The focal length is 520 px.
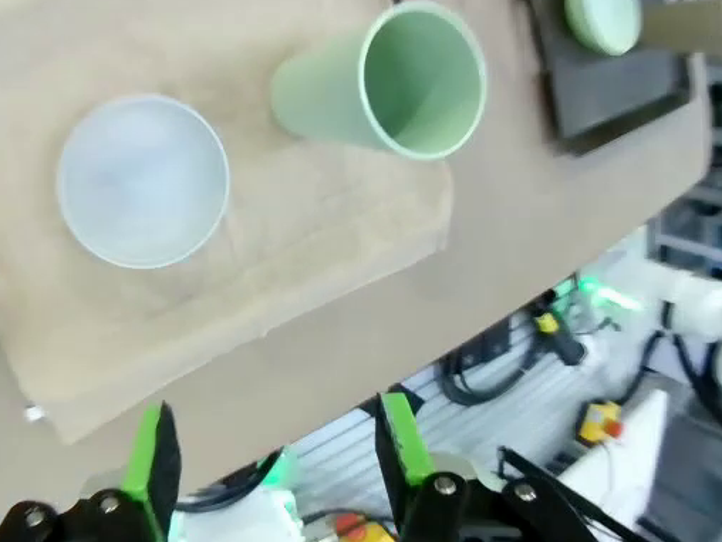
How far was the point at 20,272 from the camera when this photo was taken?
0.325 metres

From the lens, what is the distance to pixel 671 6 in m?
0.533

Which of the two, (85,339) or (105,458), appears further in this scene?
(105,458)

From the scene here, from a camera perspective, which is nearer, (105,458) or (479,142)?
(105,458)

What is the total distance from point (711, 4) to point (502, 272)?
17.49 inches

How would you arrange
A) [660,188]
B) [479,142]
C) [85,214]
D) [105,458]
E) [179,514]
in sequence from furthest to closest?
1. [660,188]
2. [179,514]
3. [479,142]
4. [105,458]
5. [85,214]

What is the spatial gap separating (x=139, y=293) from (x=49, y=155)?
0.411 ft

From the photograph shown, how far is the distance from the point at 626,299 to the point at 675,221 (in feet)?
6.755

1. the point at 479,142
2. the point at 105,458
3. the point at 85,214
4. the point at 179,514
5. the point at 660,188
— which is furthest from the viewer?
the point at 660,188

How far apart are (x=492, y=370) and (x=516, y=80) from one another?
482 mm

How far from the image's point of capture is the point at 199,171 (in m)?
0.356

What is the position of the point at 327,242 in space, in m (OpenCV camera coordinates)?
(-0.028, -0.024, 0.437)

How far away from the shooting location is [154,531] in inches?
3.83

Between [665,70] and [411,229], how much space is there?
55.0cm

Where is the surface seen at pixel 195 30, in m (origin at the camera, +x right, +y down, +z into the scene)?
(-0.121, -0.182, 0.346)

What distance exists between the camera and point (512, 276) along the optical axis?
0.587 m

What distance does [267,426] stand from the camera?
47.3 cm

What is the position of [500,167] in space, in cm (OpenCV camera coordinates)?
(15.2, -11.1, 53.8)

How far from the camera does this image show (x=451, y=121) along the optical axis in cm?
30.6

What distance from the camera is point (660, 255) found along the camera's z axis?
8.100 feet

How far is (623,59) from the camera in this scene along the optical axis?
0.606 m

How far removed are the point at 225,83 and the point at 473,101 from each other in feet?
0.628
